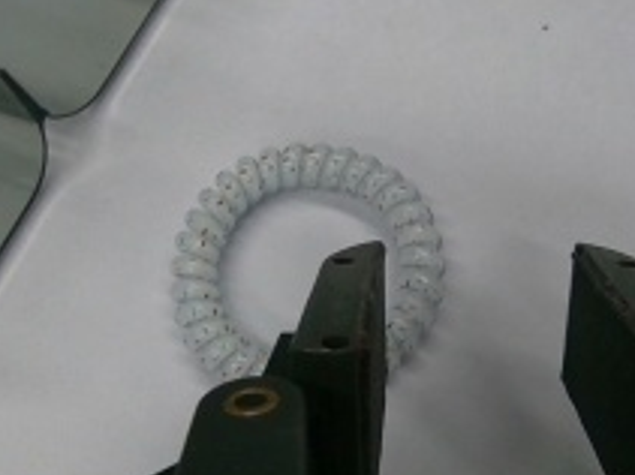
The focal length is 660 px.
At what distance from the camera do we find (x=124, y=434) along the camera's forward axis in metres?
0.123

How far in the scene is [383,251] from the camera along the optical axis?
9.8cm

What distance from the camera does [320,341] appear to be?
0.074m

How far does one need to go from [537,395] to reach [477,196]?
0.042 meters

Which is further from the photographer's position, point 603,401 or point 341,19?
point 341,19

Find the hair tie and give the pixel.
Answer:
(305,163)

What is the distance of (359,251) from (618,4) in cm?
9.9

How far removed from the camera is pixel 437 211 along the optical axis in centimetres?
13.2

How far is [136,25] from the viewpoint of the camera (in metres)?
0.161

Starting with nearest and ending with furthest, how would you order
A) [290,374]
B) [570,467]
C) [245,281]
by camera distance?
[290,374], [570,467], [245,281]

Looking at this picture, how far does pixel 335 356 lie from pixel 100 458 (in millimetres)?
70

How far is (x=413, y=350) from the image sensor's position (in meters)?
0.121

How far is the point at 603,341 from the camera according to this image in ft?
0.258

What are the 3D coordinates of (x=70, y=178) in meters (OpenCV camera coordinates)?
(-0.050, -0.012, 0.147)

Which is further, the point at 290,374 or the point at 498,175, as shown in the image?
the point at 498,175

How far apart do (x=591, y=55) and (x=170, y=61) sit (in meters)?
0.095

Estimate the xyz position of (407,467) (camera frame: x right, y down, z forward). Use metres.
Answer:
(0.016, 0.041, 0.113)

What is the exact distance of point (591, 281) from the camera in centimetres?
8.4
